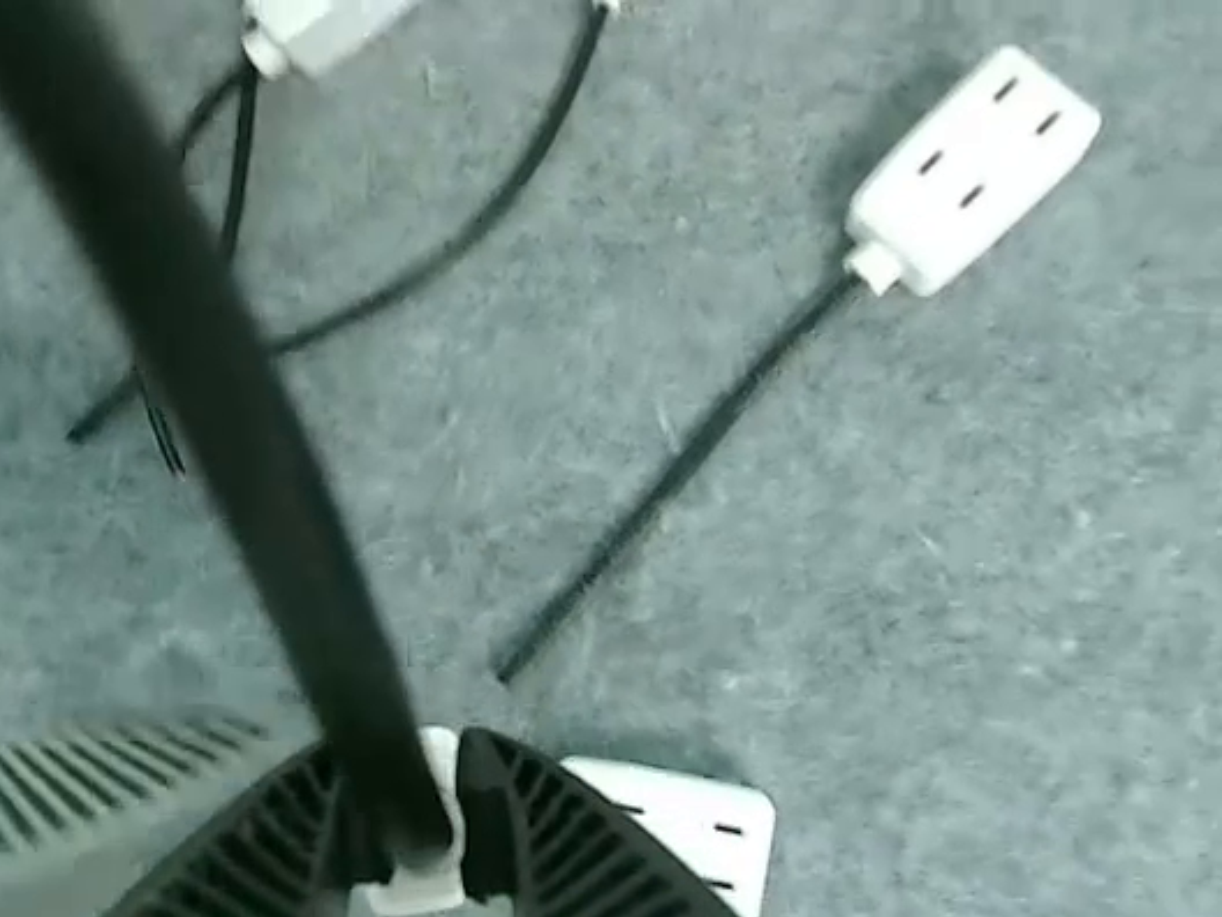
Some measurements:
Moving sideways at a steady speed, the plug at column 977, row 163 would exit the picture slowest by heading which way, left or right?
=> left
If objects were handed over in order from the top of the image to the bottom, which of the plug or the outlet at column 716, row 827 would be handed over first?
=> the plug
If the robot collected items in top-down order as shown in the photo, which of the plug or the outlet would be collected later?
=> the outlet
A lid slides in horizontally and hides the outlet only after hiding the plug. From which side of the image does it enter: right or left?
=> right
